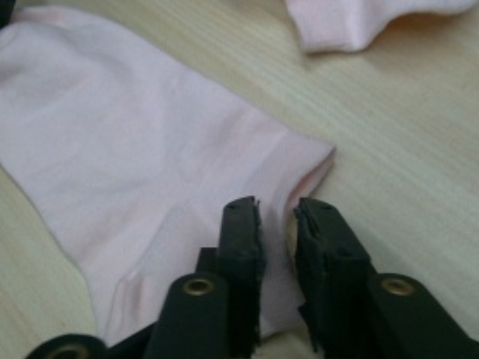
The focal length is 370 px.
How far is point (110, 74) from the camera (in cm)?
15.0
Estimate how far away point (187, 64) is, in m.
0.154
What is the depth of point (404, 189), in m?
0.119
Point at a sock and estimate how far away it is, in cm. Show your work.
Pixel: (121, 155)
Edge pixels: (81, 270), (193, 73)
Size in the image = √((193 − 81)² + (270 − 73)²) = 227 px
Real size ≈ 8.3 cm
Distance = focal length × real size / size in the image = 370 × 8.3 / 227 = 13.5 cm
